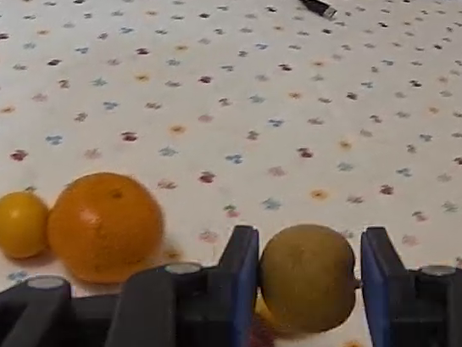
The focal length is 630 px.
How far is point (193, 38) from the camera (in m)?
0.407
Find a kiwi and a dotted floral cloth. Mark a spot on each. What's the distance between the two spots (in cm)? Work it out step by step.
Kiwi: at (308, 293), depth ≈ 13.0 cm
Dotted floral cloth: at (449, 125), depth ≈ 38.4 cm
Offset in the image plane ≈ 8.8 cm
Depth offset = 38.4 - 13.0 = 25.4 cm
Total distance = √(offset in the image plane² + depth offset²) = √(8.8² + 25.4²) = 26.9 cm
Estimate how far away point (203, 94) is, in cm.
35.3
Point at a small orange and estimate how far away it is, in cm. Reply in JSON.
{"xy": [106, 224], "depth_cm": 20.8}
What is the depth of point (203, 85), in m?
0.360
